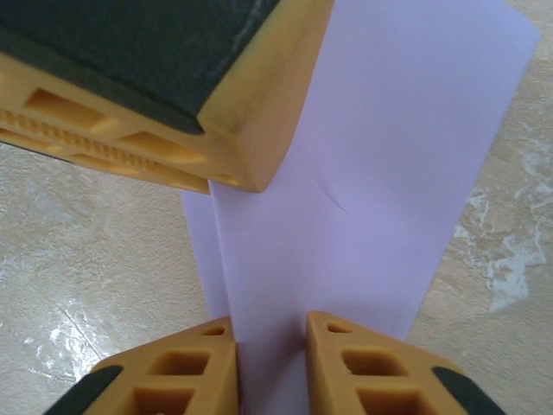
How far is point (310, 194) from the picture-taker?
0.107 metres

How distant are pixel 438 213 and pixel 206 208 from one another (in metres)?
0.075

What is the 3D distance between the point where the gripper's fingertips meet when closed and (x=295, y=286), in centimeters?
1.2

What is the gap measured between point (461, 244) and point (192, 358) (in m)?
0.088

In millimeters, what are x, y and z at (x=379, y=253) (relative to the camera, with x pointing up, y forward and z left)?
(-15, 105, -32)

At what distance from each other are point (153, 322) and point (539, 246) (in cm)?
12.4

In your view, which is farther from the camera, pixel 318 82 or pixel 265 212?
pixel 318 82

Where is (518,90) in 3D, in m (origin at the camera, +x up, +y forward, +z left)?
(0.042, 0.122, -0.088)

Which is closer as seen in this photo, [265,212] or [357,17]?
[265,212]

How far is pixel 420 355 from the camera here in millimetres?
68

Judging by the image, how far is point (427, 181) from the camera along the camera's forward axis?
0.111 meters

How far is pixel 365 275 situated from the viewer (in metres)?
0.103

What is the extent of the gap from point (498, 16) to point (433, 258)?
0.316 ft

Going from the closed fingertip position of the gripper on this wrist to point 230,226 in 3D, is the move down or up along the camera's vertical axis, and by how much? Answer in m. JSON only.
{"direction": "up", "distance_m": 0.028}

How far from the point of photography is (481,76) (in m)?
0.120

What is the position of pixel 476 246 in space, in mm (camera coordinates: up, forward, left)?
(-13, 108, -65)

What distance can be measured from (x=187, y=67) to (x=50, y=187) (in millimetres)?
111

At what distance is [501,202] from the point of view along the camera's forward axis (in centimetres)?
11.2

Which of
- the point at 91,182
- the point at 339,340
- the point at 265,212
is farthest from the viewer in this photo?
the point at 91,182

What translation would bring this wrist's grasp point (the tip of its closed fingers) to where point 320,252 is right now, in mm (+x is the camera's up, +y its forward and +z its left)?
(19, 10, -13)

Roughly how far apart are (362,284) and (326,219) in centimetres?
2.3

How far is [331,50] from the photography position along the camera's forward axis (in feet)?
0.409

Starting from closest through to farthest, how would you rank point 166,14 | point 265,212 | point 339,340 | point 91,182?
point 166,14, point 339,340, point 265,212, point 91,182

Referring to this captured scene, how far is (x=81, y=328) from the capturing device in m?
0.105

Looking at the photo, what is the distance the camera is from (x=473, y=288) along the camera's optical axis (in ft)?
0.344

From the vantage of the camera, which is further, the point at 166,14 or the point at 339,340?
the point at 339,340

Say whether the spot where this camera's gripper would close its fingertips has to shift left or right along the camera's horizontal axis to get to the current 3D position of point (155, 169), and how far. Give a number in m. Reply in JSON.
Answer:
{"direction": "left", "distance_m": 0.021}
